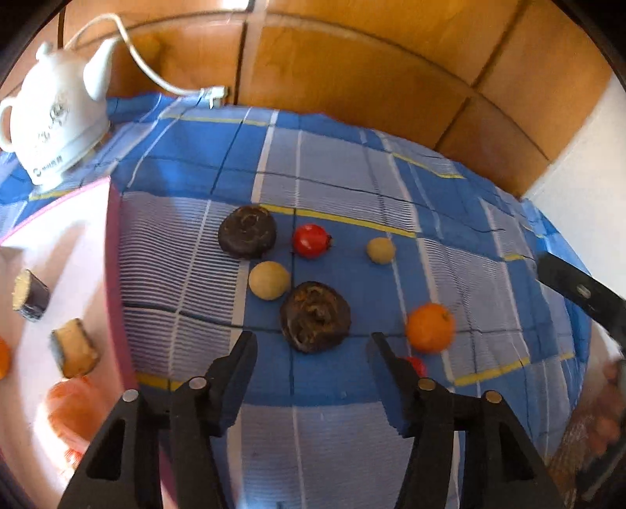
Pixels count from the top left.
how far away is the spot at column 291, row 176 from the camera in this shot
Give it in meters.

0.235 m.

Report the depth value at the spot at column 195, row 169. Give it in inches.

8.1 in.

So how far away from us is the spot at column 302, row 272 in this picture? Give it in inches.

7.3 in.

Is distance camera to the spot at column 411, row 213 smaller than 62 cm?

Yep.

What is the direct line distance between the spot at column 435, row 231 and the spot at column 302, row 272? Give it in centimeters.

17.6 cm.

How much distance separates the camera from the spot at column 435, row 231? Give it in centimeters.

25.6 cm.

